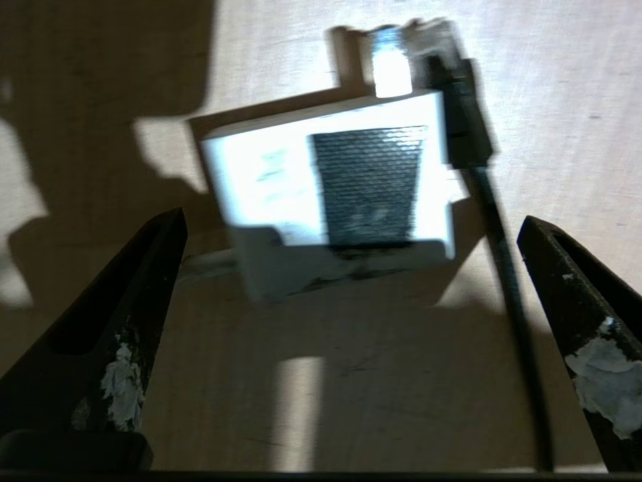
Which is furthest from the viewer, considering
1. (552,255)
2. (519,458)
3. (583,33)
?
(519,458)

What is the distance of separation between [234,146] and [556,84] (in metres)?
0.107

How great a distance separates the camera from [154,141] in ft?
0.410

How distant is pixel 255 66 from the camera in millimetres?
125

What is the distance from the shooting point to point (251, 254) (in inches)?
4.80

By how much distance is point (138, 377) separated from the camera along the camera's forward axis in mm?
83

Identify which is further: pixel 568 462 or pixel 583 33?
pixel 568 462

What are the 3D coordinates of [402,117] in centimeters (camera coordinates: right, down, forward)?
(2.2, -3.2, 11.5)

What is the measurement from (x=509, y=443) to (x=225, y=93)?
0.181m

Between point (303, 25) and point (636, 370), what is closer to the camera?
point (636, 370)

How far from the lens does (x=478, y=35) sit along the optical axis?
0.133m

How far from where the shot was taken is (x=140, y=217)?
0.129 metres

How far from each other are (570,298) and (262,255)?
0.250 ft

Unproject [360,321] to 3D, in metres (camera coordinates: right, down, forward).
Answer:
(0.014, 0.029, 0.158)

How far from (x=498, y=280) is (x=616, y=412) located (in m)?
0.085

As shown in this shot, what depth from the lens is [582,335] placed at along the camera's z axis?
0.290ft

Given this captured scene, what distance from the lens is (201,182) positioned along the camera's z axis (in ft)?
0.430

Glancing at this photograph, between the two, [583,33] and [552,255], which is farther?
[583,33]

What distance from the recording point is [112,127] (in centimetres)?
12.2

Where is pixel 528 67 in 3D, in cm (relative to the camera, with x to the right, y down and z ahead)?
(6.6, -5.5, 13.8)

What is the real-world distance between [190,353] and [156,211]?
5.2 centimetres

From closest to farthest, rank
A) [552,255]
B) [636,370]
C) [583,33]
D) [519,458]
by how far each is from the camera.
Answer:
[636,370], [552,255], [583,33], [519,458]

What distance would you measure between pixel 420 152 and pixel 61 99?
0.098 meters
